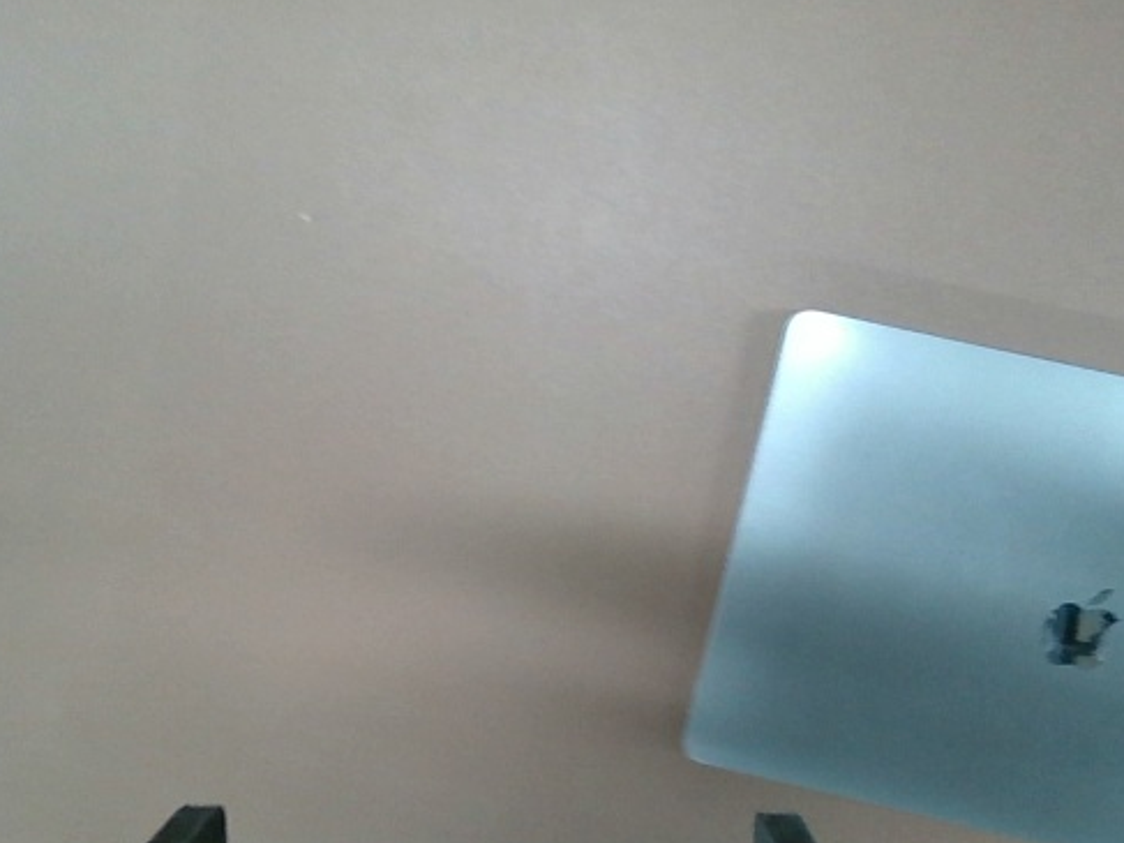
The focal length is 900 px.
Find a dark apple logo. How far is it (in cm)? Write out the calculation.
Pixel: (1078, 629)
Opposite edges: (1046, 629), (1108, 629)
Span in the image = 1108 − 1046 = 62 px
Real span ≈ 2.6 cm
Depth = focal length × real span ÷ span in the image = 900 × 2.6 ÷ 62 = 37.7 cm
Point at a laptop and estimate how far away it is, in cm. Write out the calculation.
Pixel: (995, 617)
Opposite edges: (980, 824), (1089, 371)
Span in the image = √((1089 − 980)² + (824 − 371)²) = 466 px
Real span ≈ 20.7 cm
Depth = focal length × real span ÷ span in the image = 900 × 20.7 ÷ 466 = 40.0 cm
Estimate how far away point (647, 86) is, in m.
0.379
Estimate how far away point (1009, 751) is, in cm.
39.8
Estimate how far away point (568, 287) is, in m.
0.395
